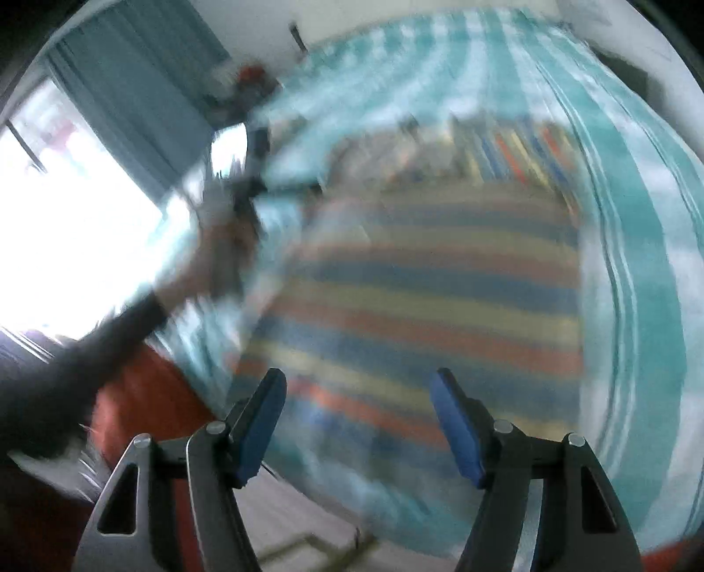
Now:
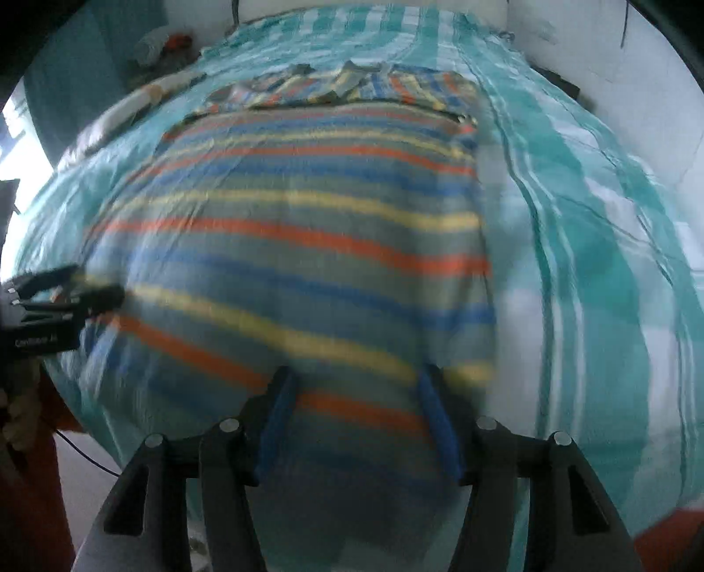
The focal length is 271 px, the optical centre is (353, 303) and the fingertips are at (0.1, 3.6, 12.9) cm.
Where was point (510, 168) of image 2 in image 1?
[605, 252]
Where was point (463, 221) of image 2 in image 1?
[567, 328]
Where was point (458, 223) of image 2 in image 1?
[564, 330]
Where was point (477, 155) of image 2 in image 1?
[580, 244]
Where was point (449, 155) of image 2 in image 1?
[562, 262]
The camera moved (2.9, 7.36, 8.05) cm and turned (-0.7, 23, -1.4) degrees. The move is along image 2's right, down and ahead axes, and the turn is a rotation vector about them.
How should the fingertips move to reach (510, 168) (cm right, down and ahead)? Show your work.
In image 1: (605, 252)
Lens distortion: too large to triangulate
Depth ≈ 18.5 cm
Right of the camera ≈ 13.6 cm
Down from the camera ≈ -11.7 cm
Offset = (right, down, depth) - fingertips = (13.6, -11.7, 18.5) - (0.1, 3.6, 12.9) = (13.5, -15.3, 5.6) cm
If I closed now, would that point be between the fingertips? no
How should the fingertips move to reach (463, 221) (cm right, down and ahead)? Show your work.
In image 1: (567, 328)
Lens distortion: too large to triangulate
Depth ≈ 14.7 cm
Right of the camera ≈ 6.6 cm
Down from the camera ≈ -4.8 cm
Offset = (right, down, depth) - fingertips = (6.6, -4.8, 14.7) - (0.1, 3.6, 12.9) = (6.5, -8.4, 1.8) cm
If I closed now, would that point be between the fingertips? no
